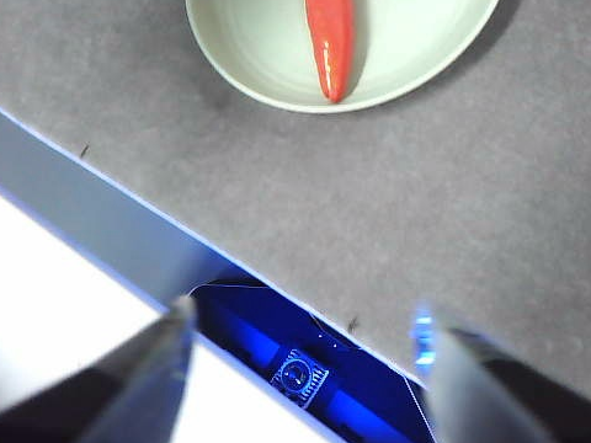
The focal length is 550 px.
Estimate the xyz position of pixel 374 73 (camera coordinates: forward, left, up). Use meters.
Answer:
(0.338, -0.049, 0.091)

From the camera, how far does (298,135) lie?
34.6 cm

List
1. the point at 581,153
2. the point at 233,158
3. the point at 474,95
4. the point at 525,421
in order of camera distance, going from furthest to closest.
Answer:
1. the point at 233,158
2. the point at 474,95
3. the point at 581,153
4. the point at 525,421

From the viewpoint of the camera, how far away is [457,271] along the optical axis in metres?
0.305

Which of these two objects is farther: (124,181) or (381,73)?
(124,181)

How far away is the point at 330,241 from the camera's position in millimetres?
327

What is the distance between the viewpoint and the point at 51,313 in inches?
14.67

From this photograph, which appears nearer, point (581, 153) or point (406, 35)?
point (581, 153)

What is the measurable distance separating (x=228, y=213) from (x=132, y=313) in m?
0.089

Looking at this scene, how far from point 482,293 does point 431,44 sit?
0.147 meters

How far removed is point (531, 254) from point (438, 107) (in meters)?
0.099

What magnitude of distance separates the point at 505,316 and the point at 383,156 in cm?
11.2

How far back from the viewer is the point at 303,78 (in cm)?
34.4

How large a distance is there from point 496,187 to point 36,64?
1.091 ft

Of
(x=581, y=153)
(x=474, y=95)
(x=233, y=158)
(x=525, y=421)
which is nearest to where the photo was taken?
(x=525, y=421)

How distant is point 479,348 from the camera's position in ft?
0.349

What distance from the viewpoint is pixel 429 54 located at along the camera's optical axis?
1.055 ft

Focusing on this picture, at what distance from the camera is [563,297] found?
288mm

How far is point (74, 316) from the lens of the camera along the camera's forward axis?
1.207ft

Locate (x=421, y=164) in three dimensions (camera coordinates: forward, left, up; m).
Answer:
(0.321, -0.074, 0.033)

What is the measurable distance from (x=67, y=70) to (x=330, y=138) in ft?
0.667

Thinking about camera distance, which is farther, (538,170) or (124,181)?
(124,181)

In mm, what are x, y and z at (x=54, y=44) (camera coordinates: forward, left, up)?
(409, 176, 129)
